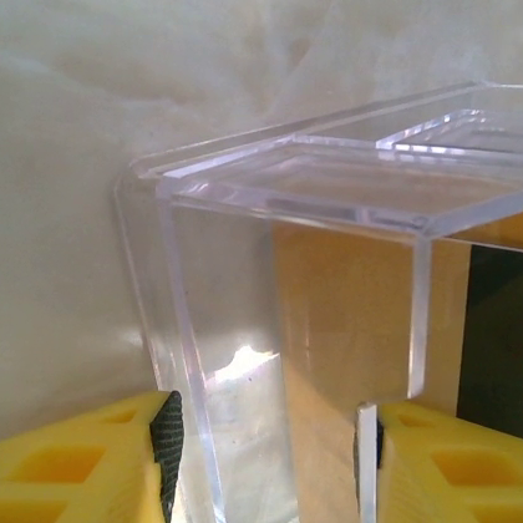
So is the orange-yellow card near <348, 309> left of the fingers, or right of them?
right
